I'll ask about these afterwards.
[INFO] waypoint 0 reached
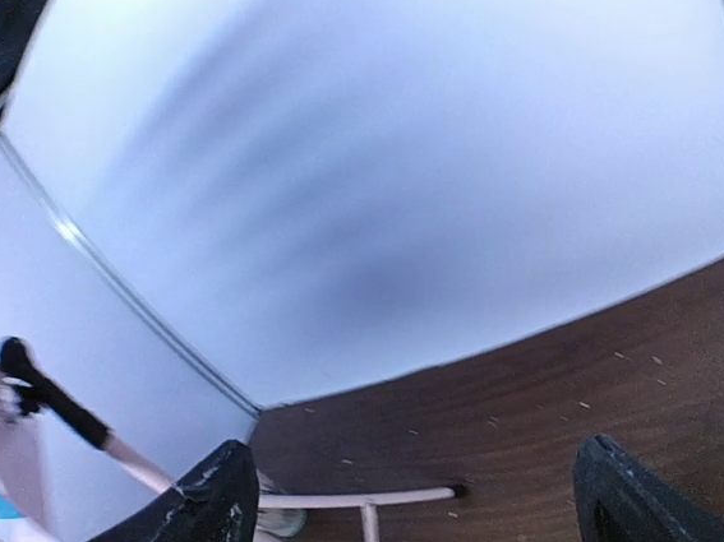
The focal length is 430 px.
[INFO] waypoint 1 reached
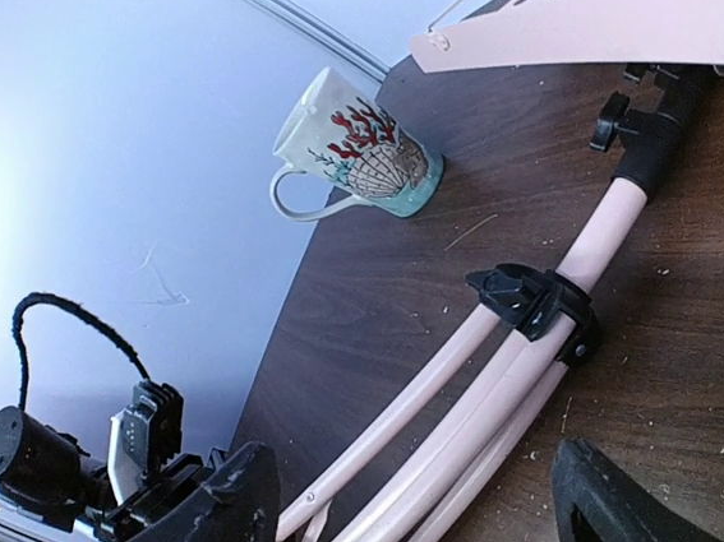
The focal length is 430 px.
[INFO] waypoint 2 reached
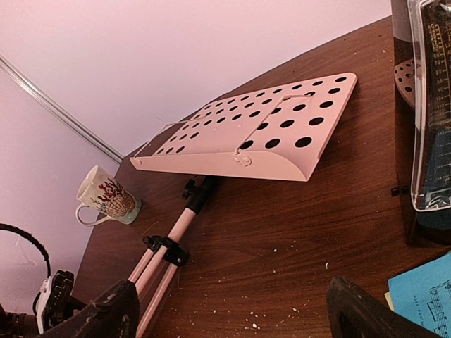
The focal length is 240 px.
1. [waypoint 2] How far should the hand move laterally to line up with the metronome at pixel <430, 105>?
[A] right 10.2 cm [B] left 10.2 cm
A
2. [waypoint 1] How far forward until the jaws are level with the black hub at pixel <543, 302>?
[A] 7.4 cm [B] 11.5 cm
A
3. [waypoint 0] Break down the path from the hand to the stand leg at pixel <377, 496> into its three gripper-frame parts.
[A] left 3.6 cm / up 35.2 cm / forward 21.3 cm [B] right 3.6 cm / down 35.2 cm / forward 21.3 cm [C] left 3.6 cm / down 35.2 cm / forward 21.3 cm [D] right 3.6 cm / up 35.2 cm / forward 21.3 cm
C
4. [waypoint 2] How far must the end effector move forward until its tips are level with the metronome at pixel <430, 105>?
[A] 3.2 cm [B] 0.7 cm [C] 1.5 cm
A
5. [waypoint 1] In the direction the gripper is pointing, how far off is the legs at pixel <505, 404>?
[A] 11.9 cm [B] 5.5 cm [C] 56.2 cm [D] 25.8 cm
B
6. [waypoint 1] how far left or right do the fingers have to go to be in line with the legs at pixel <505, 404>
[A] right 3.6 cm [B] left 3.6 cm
A
